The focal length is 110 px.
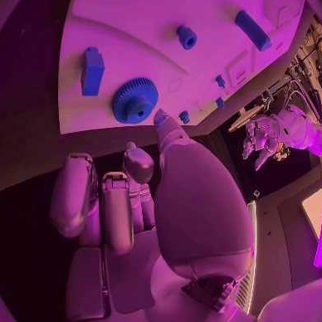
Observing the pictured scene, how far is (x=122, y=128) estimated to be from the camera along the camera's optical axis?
0.611 ft

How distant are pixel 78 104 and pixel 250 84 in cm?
45.9

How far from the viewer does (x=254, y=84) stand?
0.935ft

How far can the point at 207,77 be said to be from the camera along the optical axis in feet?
0.544

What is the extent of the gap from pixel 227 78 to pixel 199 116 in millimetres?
139

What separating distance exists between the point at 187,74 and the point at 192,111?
13.1cm

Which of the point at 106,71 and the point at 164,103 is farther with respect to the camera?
the point at 164,103

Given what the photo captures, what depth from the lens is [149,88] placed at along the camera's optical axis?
12.0 cm

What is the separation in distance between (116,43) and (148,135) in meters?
0.212

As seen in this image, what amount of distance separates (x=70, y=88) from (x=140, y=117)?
87 mm

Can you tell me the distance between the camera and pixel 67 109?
0.294ft

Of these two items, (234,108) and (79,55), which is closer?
(79,55)

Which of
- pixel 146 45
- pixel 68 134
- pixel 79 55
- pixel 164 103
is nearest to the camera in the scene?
pixel 79 55

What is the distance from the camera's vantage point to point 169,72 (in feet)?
0.413

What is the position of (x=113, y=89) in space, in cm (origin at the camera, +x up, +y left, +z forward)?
(6.3, 5.2, 10.7)

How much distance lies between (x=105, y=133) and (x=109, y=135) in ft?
0.045

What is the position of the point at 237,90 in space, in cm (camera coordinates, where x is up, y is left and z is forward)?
(17.9, -23.9, 27.5)

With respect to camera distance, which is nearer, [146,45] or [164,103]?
[146,45]

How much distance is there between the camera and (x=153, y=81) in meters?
0.127

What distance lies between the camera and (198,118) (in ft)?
1.094

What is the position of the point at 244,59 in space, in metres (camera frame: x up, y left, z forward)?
(0.149, -0.151, 0.138)

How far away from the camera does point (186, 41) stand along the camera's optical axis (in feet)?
0.216

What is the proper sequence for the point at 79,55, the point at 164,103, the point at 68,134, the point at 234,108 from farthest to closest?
the point at 234,108, the point at 164,103, the point at 68,134, the point at 79,55
